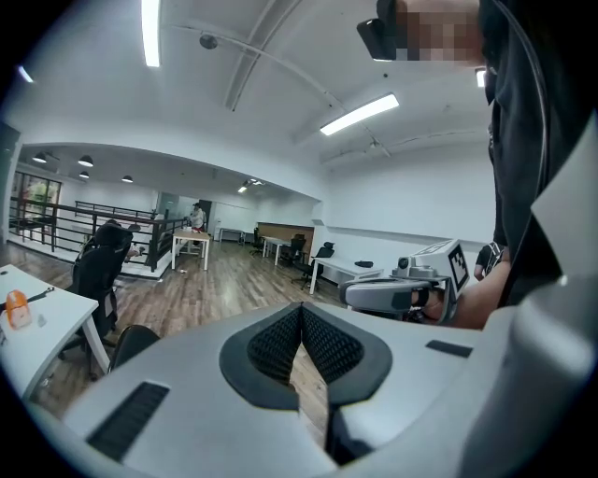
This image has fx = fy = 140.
[INFO] the spot at (329,231) distance from viewpoint: 3.76 m.
[INFO] far object the spot at (269,201) vs the spot at (310,228): The spot at (269,201).
[INFO] the spot at (355,229) z distance from camera: 3.12 m.
[INFO] Euclidean distance the spot at (310,228) to the spot at (221,217): 4.13 m.
[INFO] the spot at (221,217) z-depth: 5.85 m.
[INFO] dist the spot at (387,137) to the spot at (380,273): 2.67 m.
[INFO] the spot at (329,231) / the spot at (269,201) distance: 3.63 m.
